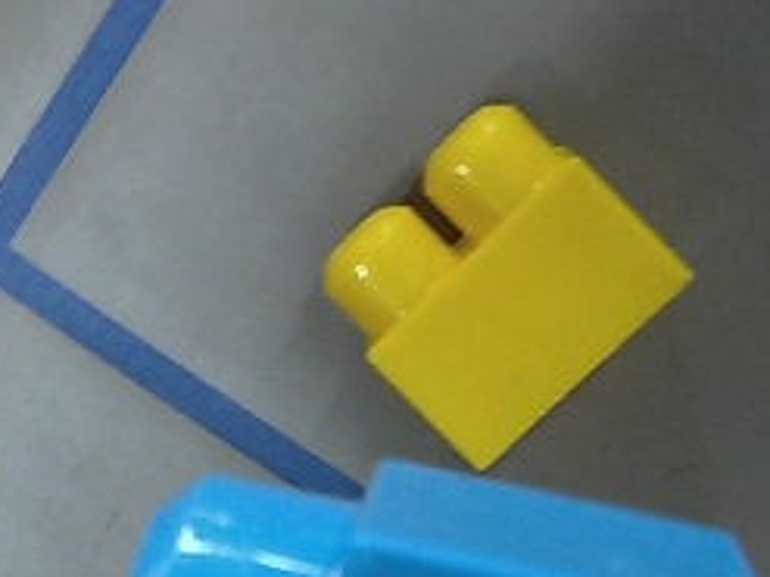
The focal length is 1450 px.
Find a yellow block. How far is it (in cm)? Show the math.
Position in the image: (487, 325)
Endpoints: (390, 381), (601, 178)
Size in pixels = √((601 − 390)² + (381 − 178)²) = 293 px
Actual size ≈ 6.3 cm
Depth = focal length × actual size ÷ size in pixels = 1450 × 6.3 ÷ 293 = 31.2 cm
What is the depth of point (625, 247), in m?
0.308
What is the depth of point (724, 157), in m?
0.334
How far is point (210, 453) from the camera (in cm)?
35.9
